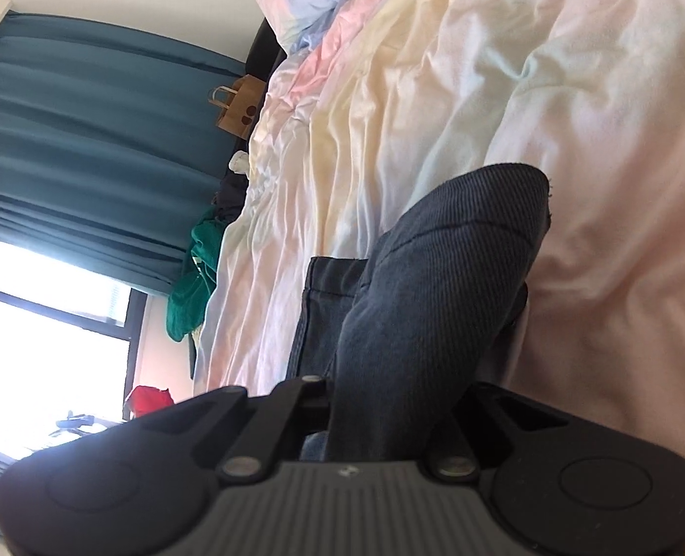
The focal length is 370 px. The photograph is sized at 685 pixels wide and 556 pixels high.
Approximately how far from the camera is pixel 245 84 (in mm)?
1436

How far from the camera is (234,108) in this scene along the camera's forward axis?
150.6cm

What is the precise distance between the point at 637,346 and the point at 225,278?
62.4cm

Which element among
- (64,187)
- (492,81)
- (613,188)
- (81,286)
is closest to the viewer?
(613,188)

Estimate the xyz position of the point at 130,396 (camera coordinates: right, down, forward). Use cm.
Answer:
(-90.0, 50.1, 131.3)

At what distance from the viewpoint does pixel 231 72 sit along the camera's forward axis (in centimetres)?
175.0

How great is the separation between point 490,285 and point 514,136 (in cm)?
12.7

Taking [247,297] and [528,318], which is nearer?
[528,318]

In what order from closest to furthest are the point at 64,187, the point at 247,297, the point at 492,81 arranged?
the point at 492,81, the point at 247,297, the point at 64,187

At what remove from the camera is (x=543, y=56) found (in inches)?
5.58

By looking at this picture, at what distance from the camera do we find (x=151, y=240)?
159.7 centimetres

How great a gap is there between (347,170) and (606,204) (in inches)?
10.71

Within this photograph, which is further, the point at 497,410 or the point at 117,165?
the point at 117,165

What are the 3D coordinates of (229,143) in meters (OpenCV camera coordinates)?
(-0.589, -0.695, 1.756)

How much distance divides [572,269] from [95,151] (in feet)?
6.459

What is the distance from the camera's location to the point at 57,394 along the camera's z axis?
5.191ft

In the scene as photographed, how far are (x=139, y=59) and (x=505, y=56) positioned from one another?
6.848 feet

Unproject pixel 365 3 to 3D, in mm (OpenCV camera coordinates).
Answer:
(30, -392, 418)

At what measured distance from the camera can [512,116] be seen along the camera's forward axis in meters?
0.158

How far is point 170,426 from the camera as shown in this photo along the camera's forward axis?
6.9cm

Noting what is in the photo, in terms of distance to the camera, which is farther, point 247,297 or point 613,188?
point 247,297

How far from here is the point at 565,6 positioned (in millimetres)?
128

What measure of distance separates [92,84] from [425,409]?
2.169m
